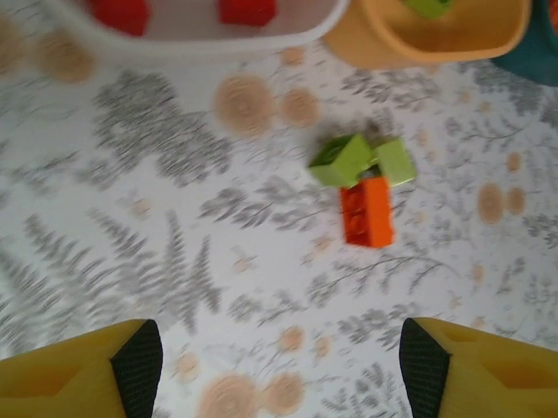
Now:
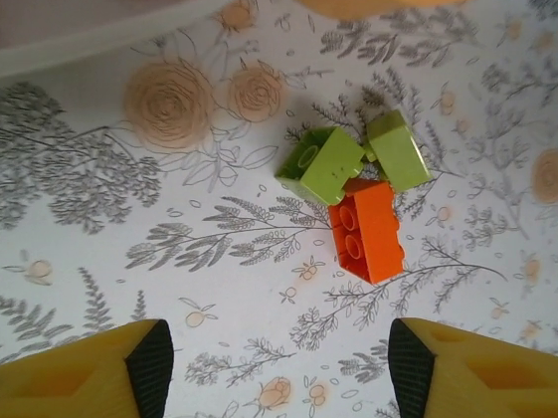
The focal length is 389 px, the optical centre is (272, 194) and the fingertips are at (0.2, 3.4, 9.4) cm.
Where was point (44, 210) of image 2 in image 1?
[152, 163]
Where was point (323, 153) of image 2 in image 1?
[346, 148]
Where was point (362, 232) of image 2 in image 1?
[366, 211]
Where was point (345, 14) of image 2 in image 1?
[362, 65]
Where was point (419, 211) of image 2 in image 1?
[400, 212]
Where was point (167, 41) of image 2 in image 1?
[248, 64]
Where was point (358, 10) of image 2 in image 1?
[372, 63]
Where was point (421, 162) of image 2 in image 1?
[409, 167]
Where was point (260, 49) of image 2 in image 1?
[304, 79]
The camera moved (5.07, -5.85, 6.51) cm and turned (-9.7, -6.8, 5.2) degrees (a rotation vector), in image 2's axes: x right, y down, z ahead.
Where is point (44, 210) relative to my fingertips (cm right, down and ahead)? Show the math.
In image 1: (152, 163)
Lens distortion: small
With the camera's turn undone = (152, 163) rotated by (9.7, 6.8, -5.2) degrees = (193, 106)
Shift in x = 193 − 44 = 149 px
Pixels from centre = 193 − 272 = -79 px
Depth = (focal length × move right − pixels from centre × move ahead) / shift = (389 × 5.07 − (-79) × 6.51) / 149 = (1972.23 − (-514.29)) / 149 = 2486.52 / 149 = 16.7 cm
Right of the camera ≈ -10.0 cm
Down from the camera ≈ 0.7 cm
From the fingertips = (right, down, depth) − fingertips = (-10.0, 0.7, 16.7) − (0.2, 3.4, 9.4) = (-10.2, -2.7, 7.3) cm
Would closing now pinch that exact spot? no
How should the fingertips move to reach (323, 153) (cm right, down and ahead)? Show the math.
In image 1: (346, 148)
Lens distortion: small
With the camera's turn undone = (346, 148) rotated by (9.7, 6.8, -5.2) degrees = (391, 67)
Shift in y = 67 − 153 = -86 px
Pixels from centre = 67 − 194 = -127 px
Depth = (focal length × move down − pixels from centre × move ahead) / shift = (389 × (-5.85) − (-127) × 6.51) / (-86) = (-2275.65 − (-826.77)) / (-86) = -1448.88 / (-86) = 16.8 cm
Right of the camera = (x − centre x) × depth / focal length = (323 − 272) × 16.8 / 389 = 2.2 cm
Down from the camera = (y − centre y) × depth / focal length = (153 − 194) × 16.8 / 389 = -1.8 cm
From the fingertips = (right, down, depth) − fingertips = (2.2, -1.8, 16.8) − (0.2, 3.4, 9.4) = (2.0, -5.2, 7.4) cm
Would closing now pinch that exact spot? no
